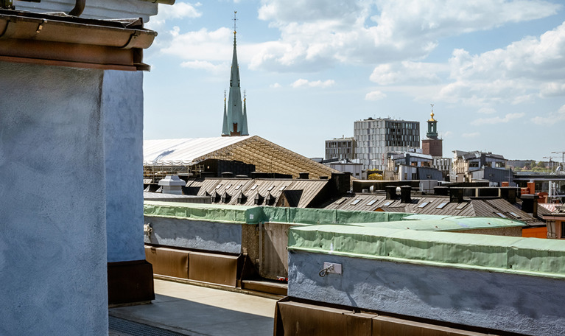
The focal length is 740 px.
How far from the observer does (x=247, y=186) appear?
213 ft

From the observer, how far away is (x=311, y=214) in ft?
45.3

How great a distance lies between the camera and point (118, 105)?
47.7 feet

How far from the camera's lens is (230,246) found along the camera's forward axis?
587 inches

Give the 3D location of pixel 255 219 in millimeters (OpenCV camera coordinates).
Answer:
(-530, 996, 14461)

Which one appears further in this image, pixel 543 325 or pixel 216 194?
pixel 216 194

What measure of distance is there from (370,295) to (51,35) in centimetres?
562

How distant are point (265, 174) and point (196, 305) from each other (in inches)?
2372

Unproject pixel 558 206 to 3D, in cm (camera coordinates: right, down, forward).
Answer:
(2350, 330, 6344)

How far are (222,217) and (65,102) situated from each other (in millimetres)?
8615

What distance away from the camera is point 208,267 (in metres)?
15.2

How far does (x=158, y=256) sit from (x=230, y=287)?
7.79 ft

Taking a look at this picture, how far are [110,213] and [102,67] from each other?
8.45 m

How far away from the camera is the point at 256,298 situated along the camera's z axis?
14016 mm

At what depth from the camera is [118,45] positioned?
629 centimetres

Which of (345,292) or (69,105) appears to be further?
(345,292)

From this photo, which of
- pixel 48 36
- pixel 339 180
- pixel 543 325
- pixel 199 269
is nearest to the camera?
pixel 48 36

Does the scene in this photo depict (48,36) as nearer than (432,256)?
Yes

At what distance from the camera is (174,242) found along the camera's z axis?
1608 centimetres

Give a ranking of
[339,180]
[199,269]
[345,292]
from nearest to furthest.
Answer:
[345,292] < [199,269] < [339,180]

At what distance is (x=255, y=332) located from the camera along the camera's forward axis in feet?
37.3

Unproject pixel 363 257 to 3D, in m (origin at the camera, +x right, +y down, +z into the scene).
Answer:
(1.07, 1.19, 9.85)

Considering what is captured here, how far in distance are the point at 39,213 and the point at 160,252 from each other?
398 inches
